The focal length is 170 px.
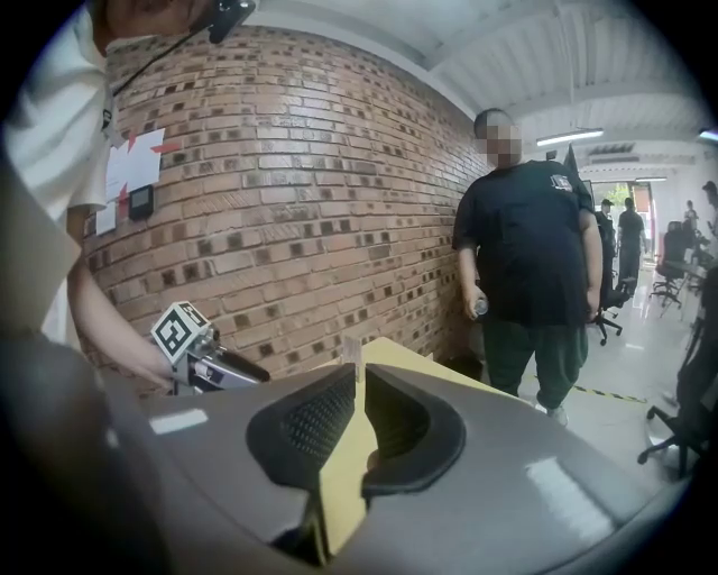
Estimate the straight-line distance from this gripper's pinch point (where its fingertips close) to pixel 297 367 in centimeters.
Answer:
57.3

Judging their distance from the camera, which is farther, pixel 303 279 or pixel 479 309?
pixel 479 309

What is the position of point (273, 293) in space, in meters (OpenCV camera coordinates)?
(-0.277, 0.038, 0.511)

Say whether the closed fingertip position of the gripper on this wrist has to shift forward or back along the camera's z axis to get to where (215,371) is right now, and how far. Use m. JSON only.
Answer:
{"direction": "forward", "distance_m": 0.081}

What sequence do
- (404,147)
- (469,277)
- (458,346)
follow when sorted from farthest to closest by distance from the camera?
1. (458,346)
2. (404,147)
3. (469,277)

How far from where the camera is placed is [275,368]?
524 mm

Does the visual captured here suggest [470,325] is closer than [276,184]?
No

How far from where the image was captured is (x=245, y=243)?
451mm

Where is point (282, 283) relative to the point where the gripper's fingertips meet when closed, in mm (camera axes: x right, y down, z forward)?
(-245, -48, 417)

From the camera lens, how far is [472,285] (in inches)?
26.00

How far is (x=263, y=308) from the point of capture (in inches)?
19.56

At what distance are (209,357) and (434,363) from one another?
592 mm

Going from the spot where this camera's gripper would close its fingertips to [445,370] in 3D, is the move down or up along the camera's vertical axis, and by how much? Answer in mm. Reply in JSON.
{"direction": "down", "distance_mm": 224}

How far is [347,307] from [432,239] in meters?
0.623

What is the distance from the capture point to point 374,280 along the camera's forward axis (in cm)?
71.3

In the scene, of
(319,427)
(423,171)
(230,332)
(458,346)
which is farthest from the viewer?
(458,346)

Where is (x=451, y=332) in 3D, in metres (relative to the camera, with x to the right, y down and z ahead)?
(0.664, 0.369, 1.111)

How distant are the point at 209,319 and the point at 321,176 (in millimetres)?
606

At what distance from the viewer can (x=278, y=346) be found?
528mm

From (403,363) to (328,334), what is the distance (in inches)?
11.55

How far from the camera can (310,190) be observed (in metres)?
0.538

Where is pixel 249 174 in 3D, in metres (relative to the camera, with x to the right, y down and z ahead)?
(-0.348, -0.340, 0.430)

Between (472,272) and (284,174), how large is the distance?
84.6cm

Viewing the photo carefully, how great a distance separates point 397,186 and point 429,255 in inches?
15.75

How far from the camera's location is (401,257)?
30.83 inches

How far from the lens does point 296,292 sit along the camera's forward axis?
1.805 feet

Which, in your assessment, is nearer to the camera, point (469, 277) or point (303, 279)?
point (303, 279)
